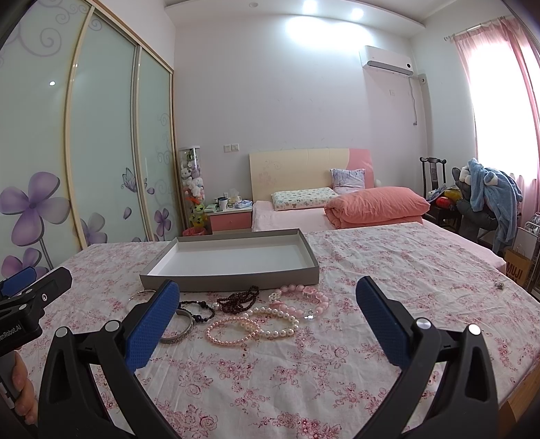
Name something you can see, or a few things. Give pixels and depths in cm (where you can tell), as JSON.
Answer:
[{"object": "shallow grey tray", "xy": [230, 281], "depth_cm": 33.4}, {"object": "floral cloth", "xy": [389, 270], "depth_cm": 34.9}, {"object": "wide silver cuff", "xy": [177, 327], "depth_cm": 25.3}, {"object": "pink bead bracelet", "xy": [302, 298]}, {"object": "black bead bracelet", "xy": [196, 307]}]

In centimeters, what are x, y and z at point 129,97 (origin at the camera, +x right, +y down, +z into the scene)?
(-116.7, -101.3, 127.3)

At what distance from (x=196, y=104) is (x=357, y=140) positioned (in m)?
2.01

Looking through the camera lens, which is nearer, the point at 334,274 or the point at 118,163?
the point at 334,274

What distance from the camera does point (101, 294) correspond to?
31.1cm

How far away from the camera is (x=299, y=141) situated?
2.35 m

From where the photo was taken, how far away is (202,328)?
0.834 ft

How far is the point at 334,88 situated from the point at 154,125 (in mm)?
2104

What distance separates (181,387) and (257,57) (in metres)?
2.85

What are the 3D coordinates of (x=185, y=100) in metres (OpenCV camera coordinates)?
(-1.022, -1.432, 2.136)

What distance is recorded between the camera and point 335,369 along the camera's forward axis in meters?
0.18

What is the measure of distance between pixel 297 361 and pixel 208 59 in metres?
2.90

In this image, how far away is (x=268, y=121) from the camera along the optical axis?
7.454ft

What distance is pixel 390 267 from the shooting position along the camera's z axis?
1.174 feet

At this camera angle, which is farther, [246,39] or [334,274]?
[246,39]

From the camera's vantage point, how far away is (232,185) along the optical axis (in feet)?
8.01

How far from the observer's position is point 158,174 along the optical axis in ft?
6.13

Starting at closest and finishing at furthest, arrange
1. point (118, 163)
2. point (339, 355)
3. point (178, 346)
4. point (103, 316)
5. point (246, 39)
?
1. point (339, 355)
2. point (178, 346)
3. point (103, 316)
4. point (118, 163)
5. point (246, 39)
